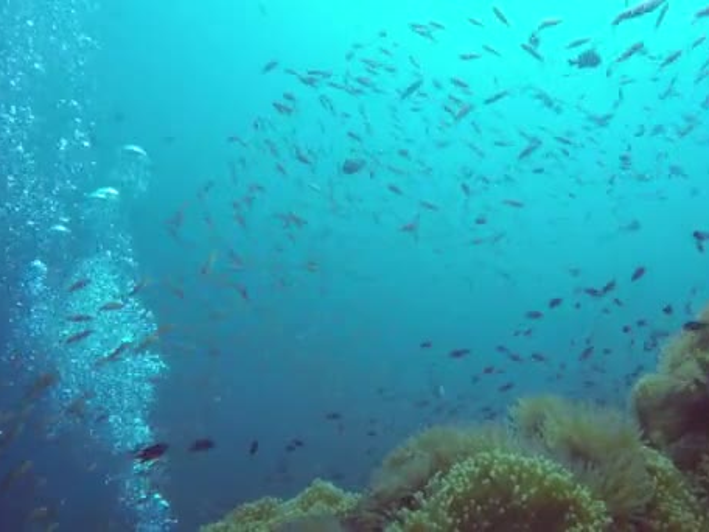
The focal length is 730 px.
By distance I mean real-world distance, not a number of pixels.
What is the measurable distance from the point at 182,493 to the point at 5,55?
82.7 feet

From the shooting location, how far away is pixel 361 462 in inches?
1215

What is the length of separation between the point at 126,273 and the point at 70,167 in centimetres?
1450

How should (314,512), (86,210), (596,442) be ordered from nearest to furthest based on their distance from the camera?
(596,442), (314,512), (86,210)

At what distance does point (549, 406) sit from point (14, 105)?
4431 centimetres

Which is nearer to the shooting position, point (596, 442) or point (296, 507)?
point (596, 442)

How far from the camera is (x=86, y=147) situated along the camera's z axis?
2177 inches

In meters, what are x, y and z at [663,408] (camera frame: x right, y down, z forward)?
(2.19, 1.01, 5.09)

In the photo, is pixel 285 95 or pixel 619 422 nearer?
pixel 619 422

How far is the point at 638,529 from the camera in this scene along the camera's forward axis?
13.3ft

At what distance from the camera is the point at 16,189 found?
4304 centimetres

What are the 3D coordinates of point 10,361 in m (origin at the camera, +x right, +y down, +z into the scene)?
(-18.98, 5.28, 40.95)

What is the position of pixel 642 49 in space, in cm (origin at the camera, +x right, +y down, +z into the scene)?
(476, -358, 1183)

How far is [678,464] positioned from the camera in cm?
469

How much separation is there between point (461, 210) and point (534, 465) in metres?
66.0

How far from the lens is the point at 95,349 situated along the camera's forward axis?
2836cm

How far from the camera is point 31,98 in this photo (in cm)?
4377

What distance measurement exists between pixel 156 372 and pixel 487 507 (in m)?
40.6

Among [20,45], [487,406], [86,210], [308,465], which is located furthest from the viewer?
[86,210]

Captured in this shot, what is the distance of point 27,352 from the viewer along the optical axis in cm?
4155

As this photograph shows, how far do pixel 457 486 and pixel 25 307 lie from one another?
148 feet

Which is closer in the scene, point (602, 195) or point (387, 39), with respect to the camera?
point (387, 39)

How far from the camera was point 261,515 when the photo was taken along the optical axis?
6996mm
